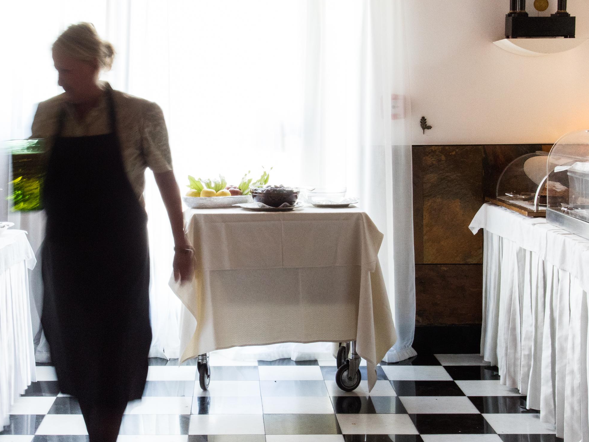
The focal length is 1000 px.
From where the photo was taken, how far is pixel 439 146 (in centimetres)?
565

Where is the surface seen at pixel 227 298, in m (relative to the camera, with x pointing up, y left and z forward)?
(-0.36, 0.32, 4.67)

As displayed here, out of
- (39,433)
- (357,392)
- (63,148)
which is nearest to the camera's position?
(63,148)

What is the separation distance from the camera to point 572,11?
563 cm

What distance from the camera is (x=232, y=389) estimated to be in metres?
4.87

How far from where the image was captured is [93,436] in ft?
11.0

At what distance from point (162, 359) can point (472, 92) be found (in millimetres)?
2260

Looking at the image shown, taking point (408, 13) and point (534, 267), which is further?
point (408, 13)

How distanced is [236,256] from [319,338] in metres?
0.55

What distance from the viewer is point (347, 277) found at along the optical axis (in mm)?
4751

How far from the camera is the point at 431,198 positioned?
223 inches

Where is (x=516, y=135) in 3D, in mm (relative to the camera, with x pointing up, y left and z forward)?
(478, -1225, 5688)

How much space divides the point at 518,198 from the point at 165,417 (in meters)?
2.19

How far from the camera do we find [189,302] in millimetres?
4629

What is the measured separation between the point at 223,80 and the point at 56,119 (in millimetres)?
2457

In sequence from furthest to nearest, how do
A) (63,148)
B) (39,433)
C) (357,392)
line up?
1. (357,392)
2. (39,433)
3. (63,148)

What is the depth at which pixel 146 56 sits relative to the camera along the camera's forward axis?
5392 mm

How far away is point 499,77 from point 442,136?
0.45 m

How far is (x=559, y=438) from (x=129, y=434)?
5.73ft

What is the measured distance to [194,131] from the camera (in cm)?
548

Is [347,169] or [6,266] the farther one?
[347,169]

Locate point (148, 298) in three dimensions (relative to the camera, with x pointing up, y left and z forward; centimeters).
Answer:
(-26, 49, 334)
